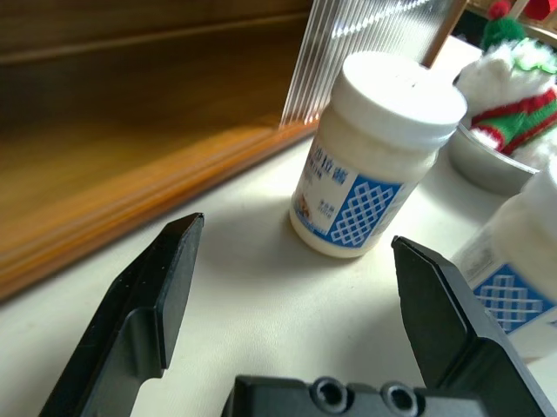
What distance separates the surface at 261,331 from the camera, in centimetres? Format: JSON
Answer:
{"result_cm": 14.5}
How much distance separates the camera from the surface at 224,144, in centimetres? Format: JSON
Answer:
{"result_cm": 21.9}
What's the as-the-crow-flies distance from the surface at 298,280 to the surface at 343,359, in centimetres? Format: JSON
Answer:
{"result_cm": 4.0}
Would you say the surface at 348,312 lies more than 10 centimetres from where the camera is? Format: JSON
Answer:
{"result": true}
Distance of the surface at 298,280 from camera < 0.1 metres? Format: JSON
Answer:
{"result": false}
